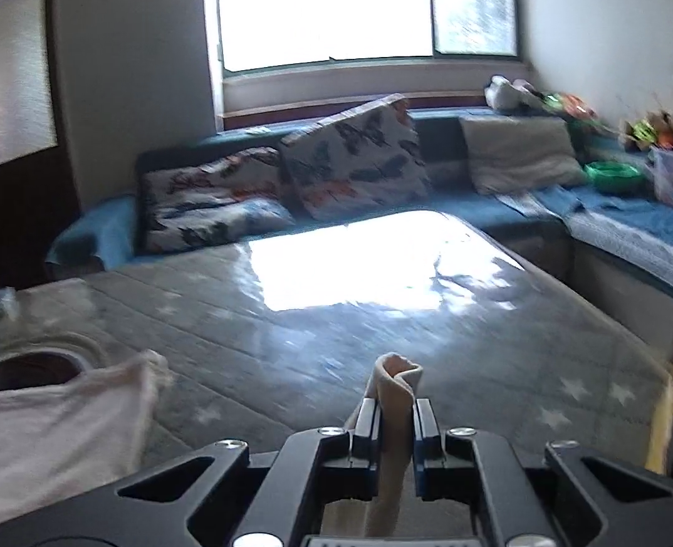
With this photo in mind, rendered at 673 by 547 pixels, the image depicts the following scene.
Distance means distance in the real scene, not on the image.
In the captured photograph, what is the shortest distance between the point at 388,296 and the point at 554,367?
0.190 meters

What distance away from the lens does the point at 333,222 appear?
1832mm

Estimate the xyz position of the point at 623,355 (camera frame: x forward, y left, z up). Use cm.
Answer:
(32.2, -23.2, -6.5)

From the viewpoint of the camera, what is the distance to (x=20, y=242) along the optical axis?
220.0 cm

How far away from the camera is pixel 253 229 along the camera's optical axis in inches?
70.12

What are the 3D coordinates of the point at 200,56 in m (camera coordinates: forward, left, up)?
(1.988, 0.667, 1.030)

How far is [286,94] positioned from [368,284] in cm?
239.2

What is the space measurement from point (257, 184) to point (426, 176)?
76.0cm

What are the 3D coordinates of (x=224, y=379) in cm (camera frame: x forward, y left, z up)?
(36.8, 9.3, -8.5)

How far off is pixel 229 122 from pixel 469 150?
4.020 feet

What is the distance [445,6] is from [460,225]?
9.033ft

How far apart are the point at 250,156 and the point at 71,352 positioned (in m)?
1.657

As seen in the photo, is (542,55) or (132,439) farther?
(542,55)

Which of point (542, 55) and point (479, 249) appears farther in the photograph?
point (542, 55)

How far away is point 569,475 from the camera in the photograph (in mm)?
70

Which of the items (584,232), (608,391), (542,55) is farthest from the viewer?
(542,55)

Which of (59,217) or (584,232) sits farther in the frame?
(59,217)

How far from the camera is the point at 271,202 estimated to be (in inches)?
75.53

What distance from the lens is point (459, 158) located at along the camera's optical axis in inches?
86.18

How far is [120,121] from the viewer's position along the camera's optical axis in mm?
1996

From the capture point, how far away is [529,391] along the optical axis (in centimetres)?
30.6

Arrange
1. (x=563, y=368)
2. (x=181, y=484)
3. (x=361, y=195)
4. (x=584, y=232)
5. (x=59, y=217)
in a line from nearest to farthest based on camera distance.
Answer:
(x=181, y=484) → (x=563, y=368) → (x=584, y=232) → (x=361, y=195) → (x=59, y=217)

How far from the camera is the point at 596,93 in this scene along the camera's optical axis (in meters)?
2.242
